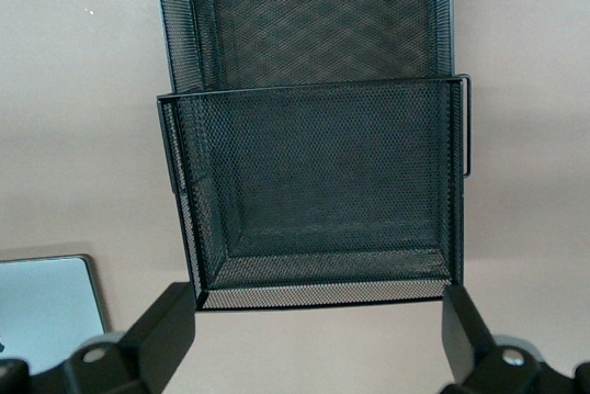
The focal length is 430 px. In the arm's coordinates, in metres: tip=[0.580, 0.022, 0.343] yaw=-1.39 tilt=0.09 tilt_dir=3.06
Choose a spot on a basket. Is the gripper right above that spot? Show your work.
Basket: pixel (315, 161)
Going straight down, the gripper lands at: (344, 134)
Gap right in the image ≈ -0.035 m
Gap up in the image ≈ -0.032 m
Image right, in the arm's axes = (cos(yaw), sin(yaw)) = (cos(-1.39), sin(-1.39)) = (0.180, -0.984)
Image up, in the arm's axes = (-sin(yaw), cos(yaw)) = (0.984, 0.180)
Move = gap right × image right + gap up × image up = -0.035 × (0.180, -0.984) + (-0.032) × (0.984, 0.180) = (-0.038, 0.029) m
New position = tip + move = (0.580, 0.022) + (-0.038, 0.029) = (0.542, 0.051) m
Distance to move = √((-0.038)² + 0.029²) = 0.048 m
Lined up (within 0.02 m)? 0.048 ≥ 0.02, so no
